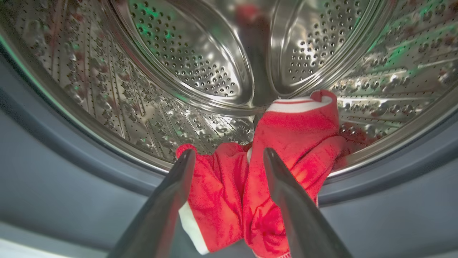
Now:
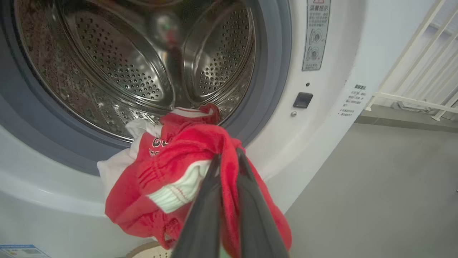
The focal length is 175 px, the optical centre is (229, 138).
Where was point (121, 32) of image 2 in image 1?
[182, 12]
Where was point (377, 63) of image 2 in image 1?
out of view
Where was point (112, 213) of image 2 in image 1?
out of view
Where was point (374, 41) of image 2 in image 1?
out of view
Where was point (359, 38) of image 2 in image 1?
out of view
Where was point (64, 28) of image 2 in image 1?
[119, 22]
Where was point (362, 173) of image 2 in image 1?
out of view
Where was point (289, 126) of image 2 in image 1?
out of view
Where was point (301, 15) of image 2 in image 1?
out of view
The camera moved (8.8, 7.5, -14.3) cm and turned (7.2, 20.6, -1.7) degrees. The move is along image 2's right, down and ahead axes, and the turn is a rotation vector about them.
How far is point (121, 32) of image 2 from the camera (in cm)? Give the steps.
Same point in image 1: (182, 12)
Lens distortion: small
With the camera's turn undone = (182, 12) rotated by (-7.2, -20.6, 1.7) degrees = (116, 23)
Shift in y = 23 - 32 = -9 px, too small to triangulate
Estimated depth: about 45.1 cm
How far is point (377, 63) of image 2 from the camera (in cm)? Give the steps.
Same point in image 1: out of view, so can't triangulate
Estimated depth: about 20.9 cm
